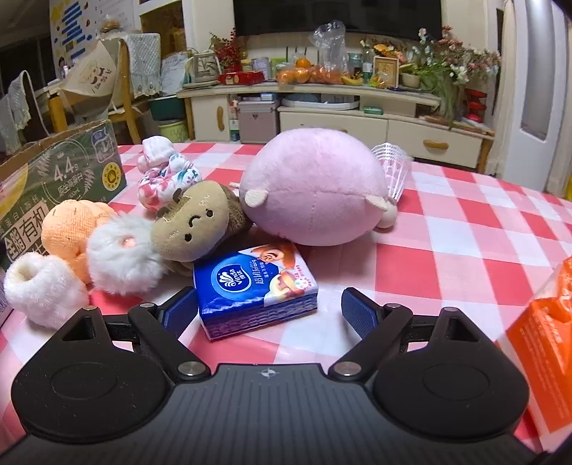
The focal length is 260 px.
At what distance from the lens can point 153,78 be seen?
135.4cm

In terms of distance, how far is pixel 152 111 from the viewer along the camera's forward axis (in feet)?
4.93

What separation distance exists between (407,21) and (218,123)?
1.18 metres

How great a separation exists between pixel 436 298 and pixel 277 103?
127.0 centimetres

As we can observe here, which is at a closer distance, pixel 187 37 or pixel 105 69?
pixel 105 69

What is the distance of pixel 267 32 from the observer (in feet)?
3.94

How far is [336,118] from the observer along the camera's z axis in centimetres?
116.2

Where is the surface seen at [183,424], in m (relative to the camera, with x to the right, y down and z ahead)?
(-0.017, 0.039, 0.041)

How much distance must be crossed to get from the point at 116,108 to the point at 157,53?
0.44m

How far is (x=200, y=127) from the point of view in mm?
1427

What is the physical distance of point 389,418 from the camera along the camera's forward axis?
0.04 m

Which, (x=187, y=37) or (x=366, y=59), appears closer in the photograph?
(x=366, y=59)

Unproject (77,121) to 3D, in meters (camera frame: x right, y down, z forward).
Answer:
(-1.254, -0.701, 1.311)

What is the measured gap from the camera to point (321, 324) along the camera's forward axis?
16.9 cm

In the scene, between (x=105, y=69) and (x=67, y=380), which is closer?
(x=67, y=380)

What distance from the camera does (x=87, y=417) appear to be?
3.5cm

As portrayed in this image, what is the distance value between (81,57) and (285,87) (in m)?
1.15

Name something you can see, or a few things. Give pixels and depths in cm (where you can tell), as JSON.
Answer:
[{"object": "white furry ball", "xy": [122, 258], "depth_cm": 16.4}, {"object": "orange packet", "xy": [543, 343]}, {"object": "red-checked tablecloth", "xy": [465, 229], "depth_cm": 23.5}, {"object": "white fluffy bootie", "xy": [39, 286]}, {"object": "orange plush", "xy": [68, 229]}, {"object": "large pink plush", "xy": [315, 190]}]
